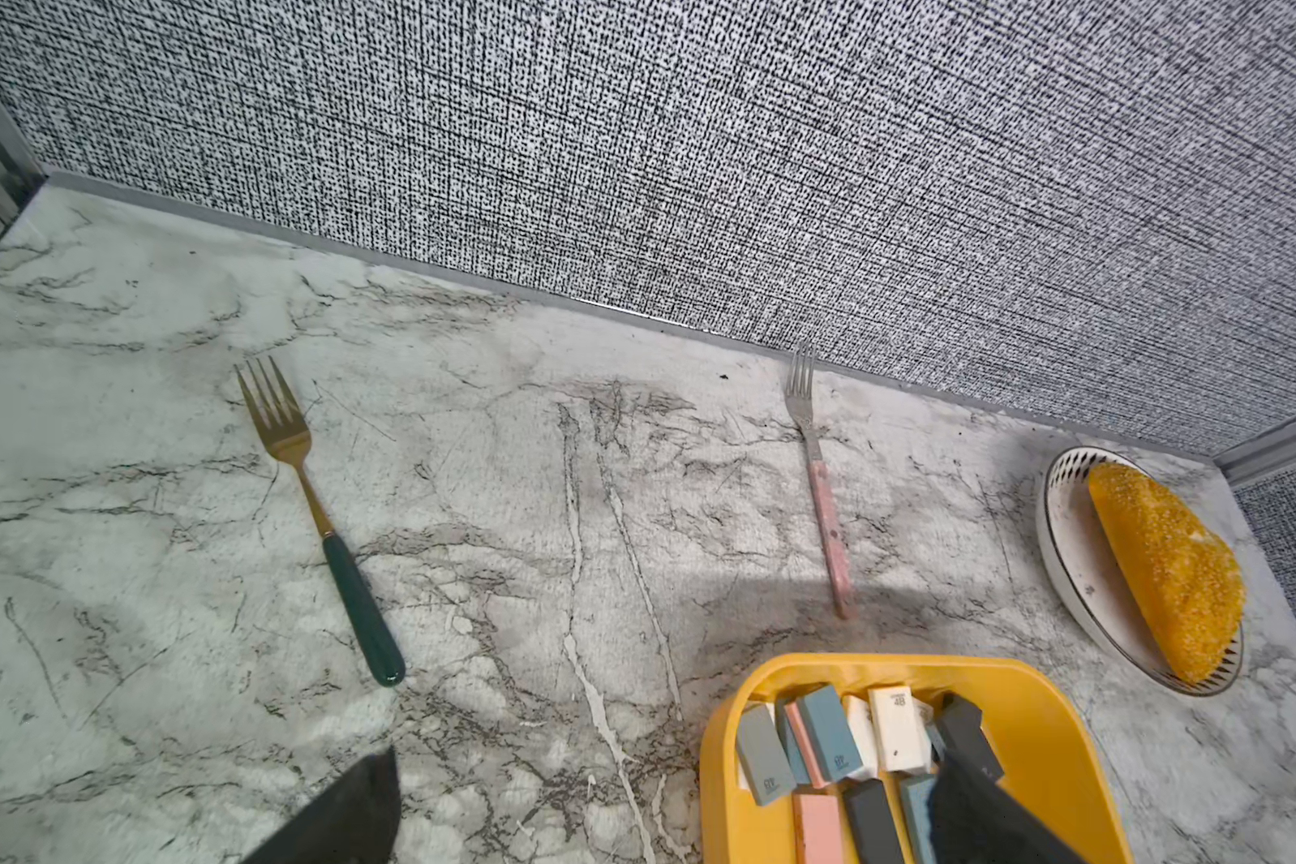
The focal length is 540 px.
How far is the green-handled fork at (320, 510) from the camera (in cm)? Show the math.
Real size ≈ 20.1 cm
Opposite edges: (252, 361), (399, 681)
Size in the image = √((399 - 252)² + (681 - 361)²) = 352 px
Depth = focal length × real size / size in the image = 540 × 20.1 / 352 = 30.8 cm
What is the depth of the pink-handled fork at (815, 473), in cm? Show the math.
Real size ≈ 21.0 cm
Opposite edges: (794, 353), (840, 616)
Size in the image = √((840 - 794)² + (616 - 353)²) = 267 px
Depth = focal length × real size / size in the image = 540 × 21.0 / 267 = 42.5 cm
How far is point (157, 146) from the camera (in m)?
0.350
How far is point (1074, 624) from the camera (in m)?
0.444
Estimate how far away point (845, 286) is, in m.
0.452
